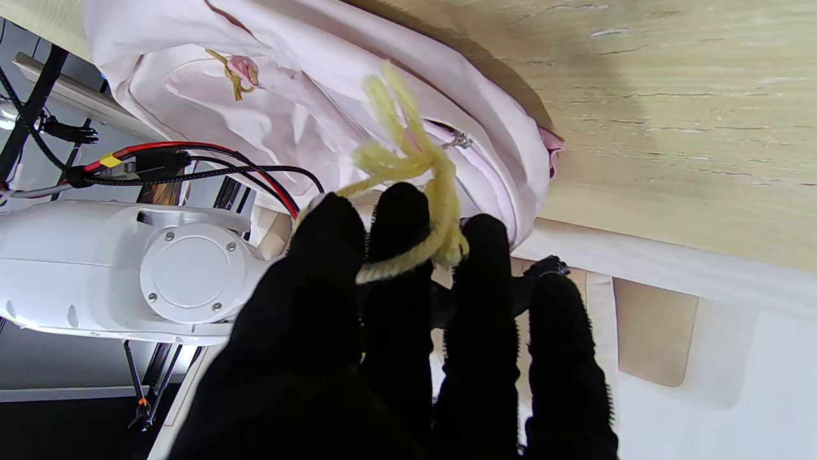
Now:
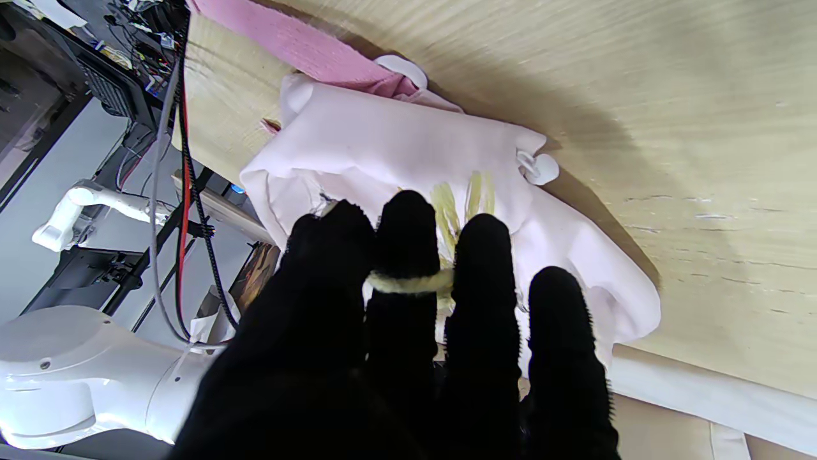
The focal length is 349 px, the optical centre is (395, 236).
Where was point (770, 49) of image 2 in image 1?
out of view
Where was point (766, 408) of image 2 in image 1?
[632, 254]
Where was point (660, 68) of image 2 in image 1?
out of view
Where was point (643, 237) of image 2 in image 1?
[538, 76]
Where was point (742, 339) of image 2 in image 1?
[620, 191]
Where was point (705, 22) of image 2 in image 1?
out of view
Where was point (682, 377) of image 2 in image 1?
[569, 237]
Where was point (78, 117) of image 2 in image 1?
out of view
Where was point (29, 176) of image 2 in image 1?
out of view
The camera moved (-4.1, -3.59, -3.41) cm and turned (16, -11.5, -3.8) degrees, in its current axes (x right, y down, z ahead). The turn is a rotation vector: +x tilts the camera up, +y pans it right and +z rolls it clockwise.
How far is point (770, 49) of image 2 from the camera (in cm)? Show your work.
In image 1: out of view, so can't triangulate
Depth by eye ≈ 12.3 cm
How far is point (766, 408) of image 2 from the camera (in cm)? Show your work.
In image 1: (632, 254)
Lens distortion: too large to triangulate
Depth by eye ≈ 40.1 cm
